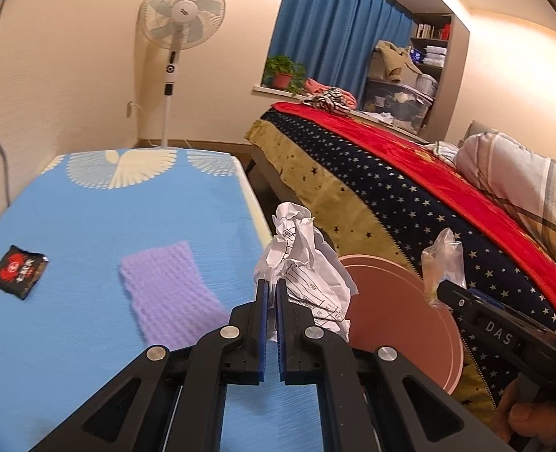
(1) Depth-wise, which is further back, the blue table @ (80, 215) or point (320, 191)?
Solution: point (320, 191)
(2) I'm trying to tell which is farther from the camera, point (208, 191) or the can.
Solution: no can in this image
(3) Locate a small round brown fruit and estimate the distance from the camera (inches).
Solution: not in frame
(4) Give a pixel on the crumpled white printed paper, and its distance along the optical axis in inches.
Solution: (303, 268), 5 inches
(5) Kindly provide the distance between point (200, 139) and the purple knitted cloth @ (168, 288). Measure in inches. No need to be exact.
Solution: ~58 inches
(6) What is the depth value of point (359, 340)? Measure in inches. No need to be exact.
Solution: ~16 inches
